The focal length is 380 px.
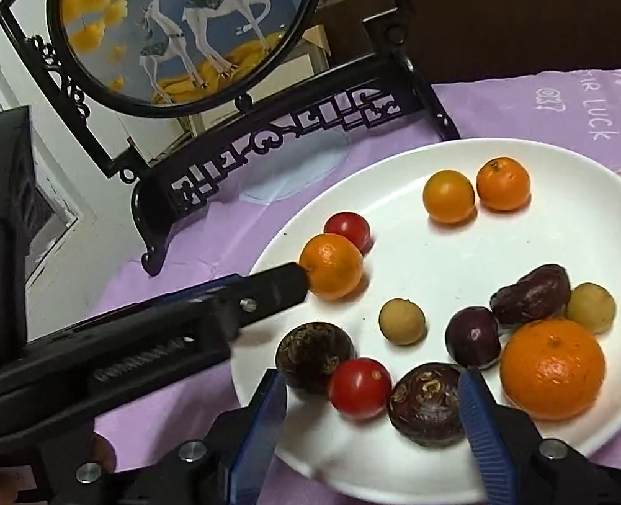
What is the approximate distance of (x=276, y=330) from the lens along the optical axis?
0.800ft

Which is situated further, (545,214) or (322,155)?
(322,155)

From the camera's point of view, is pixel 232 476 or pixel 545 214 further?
pixel 545 214

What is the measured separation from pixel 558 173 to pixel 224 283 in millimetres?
221

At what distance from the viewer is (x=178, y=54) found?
1.167 ft

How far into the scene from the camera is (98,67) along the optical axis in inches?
13.78

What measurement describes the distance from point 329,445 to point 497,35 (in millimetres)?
1014

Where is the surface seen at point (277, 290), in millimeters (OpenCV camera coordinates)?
(-14, 15, 159)

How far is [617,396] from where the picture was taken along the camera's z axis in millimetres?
103

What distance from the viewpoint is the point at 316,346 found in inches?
7.62

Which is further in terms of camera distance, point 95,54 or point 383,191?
point 95,54

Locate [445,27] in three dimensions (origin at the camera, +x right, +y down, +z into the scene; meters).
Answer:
(0.331, -0.611, 0.847)

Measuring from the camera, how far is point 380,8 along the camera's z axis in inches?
35.39

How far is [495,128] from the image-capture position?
0.333m

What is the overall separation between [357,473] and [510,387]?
0.075 m

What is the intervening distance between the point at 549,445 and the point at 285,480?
153 mm

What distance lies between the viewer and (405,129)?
41.6cm

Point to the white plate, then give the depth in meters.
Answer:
(616, 223), 0.168 meters
